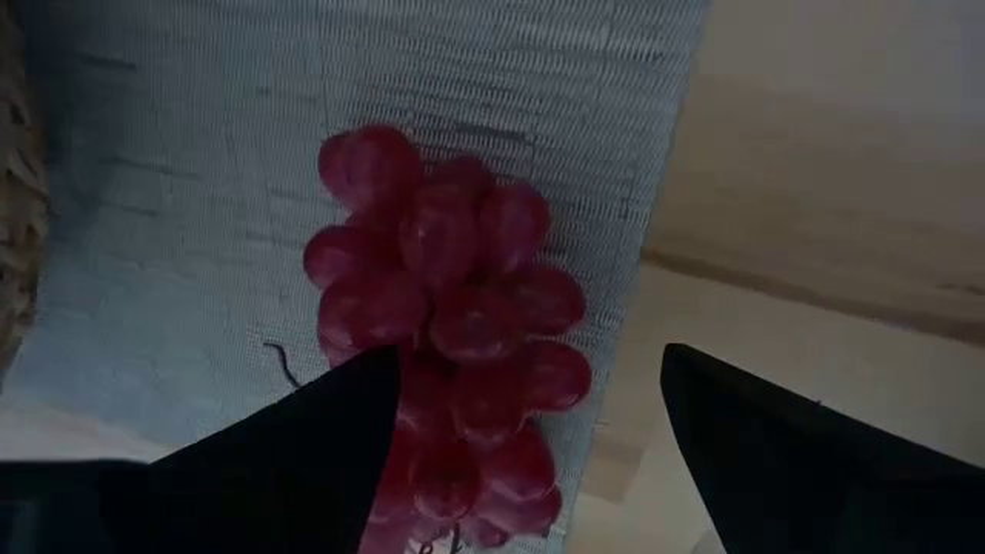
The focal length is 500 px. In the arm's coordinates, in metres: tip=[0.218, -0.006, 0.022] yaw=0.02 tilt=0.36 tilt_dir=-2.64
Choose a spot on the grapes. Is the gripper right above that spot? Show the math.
Grapes: pixel (450, 350)
Going straight down, the gripper lands at: (547, 356)
Offset right in the picture ≈ -0.019 m
Offset up in the picture ≈ 0.005 m
Picture right, in the arm's axes = (cos(yaw), sin(yaw)) = (cos(0.02), sin(0.02)) = (1.000, 0.020)
Picture up, in the arm's axes = (-sin(yaw), cos(yaw)) = (-0.020, 1.000)
Move = offset right × picture right + offset up × picture up = -0.019 × (1.000, 0.020) + 0.005 × (-0.020, 1.000) = (-0.019, 0.005) m
New position = tip + move = (0.218, -0.006) + (-0.019, 0.005) = (0.199, -0.001) m
Distance to move = √((-0.019)² + 0.005²) = 0.01965 m
Lined up (within 0.02 m)? 0.01965 < 0.02, so yes
